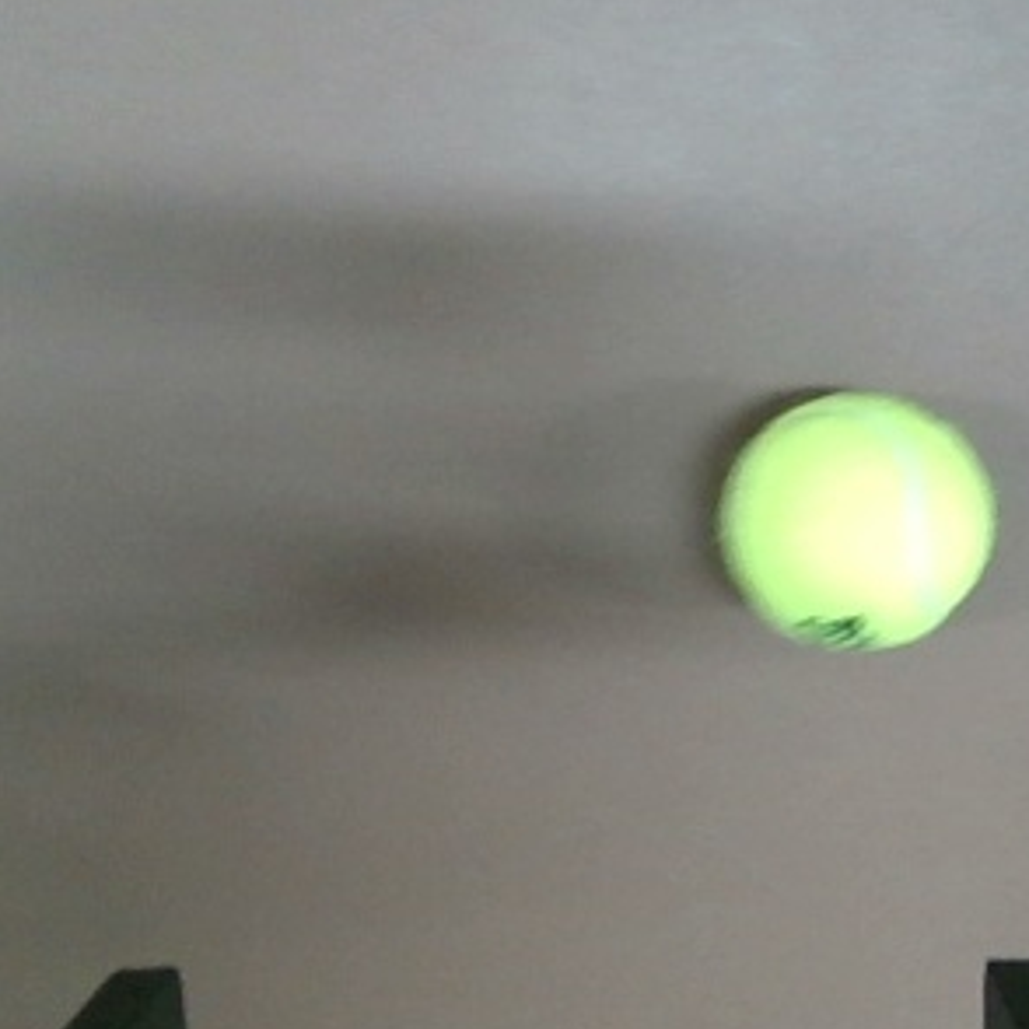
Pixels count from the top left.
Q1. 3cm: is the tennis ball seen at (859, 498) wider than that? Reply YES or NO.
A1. YES

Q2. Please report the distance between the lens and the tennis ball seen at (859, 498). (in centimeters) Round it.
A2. approximately 33cm

